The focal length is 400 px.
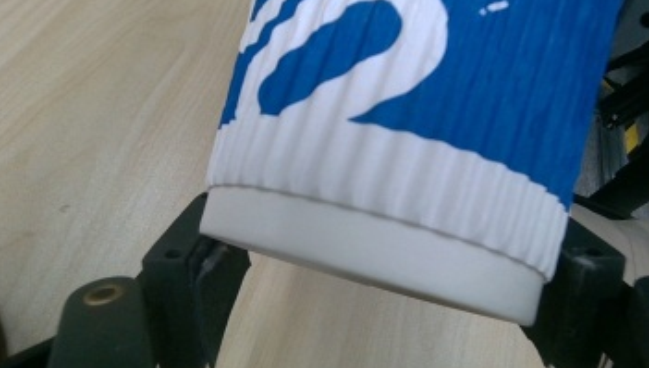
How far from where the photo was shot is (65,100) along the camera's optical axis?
178 mm

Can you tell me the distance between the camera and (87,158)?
0.557ft

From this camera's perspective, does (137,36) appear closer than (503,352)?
No

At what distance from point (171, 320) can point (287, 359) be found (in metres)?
0.096

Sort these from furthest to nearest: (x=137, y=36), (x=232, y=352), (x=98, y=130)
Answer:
(x=137, y=36) → (x=98, y=130) → (x=232, y=352)

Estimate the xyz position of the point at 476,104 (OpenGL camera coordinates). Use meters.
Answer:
(0.020, 0.010, -0.053)

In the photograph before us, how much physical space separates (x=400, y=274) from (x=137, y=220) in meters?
0.141

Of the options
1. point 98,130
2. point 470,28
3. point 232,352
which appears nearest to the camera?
point 470,28

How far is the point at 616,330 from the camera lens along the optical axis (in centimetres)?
6.2

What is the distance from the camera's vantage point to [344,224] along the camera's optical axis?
0.053 meters

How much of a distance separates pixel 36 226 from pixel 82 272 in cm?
2.6

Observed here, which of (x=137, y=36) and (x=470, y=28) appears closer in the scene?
(x=470, y=28)

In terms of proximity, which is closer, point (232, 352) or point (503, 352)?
point (232, 352)

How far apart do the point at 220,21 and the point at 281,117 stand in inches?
7.37

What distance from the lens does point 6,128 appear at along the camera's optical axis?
0.166 meters

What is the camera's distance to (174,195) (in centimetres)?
17.2

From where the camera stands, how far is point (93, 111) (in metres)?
0.179

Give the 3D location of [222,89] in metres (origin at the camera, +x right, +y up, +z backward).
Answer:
(-0.051, 0.047, -0.200)

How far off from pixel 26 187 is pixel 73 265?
0.125 ft

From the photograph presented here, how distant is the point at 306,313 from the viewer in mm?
165

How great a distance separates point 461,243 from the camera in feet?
0.173

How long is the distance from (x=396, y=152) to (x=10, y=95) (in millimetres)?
192

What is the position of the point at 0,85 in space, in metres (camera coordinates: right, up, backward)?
(-0.141, 0.043, -0.173)
